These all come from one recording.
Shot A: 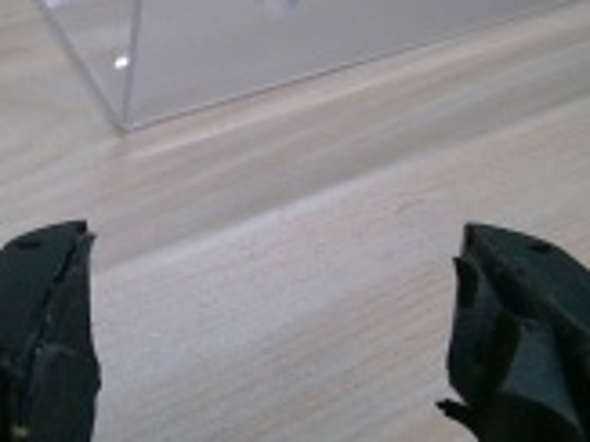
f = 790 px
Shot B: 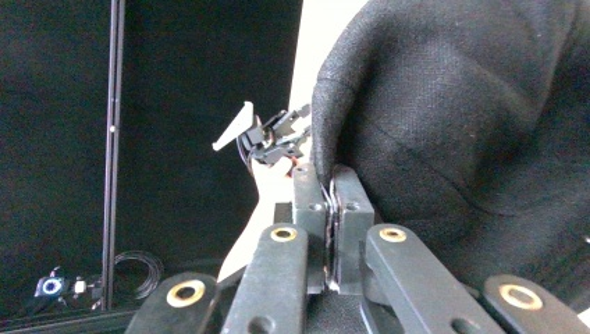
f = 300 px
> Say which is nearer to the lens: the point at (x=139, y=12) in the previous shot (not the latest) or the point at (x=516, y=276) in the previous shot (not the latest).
The point at (x=516, y=276) in the previous shot (not the latest).
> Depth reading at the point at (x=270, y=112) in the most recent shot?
Around 141.6 centimetres.
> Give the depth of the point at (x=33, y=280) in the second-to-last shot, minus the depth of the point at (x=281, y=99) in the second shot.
-133.9 centimetres.
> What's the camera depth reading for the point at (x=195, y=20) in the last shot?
Around 117.9 centimetres.
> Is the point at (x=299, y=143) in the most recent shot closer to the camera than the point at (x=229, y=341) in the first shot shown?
No.
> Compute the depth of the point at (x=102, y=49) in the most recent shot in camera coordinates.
Around 106.7 centimetres.
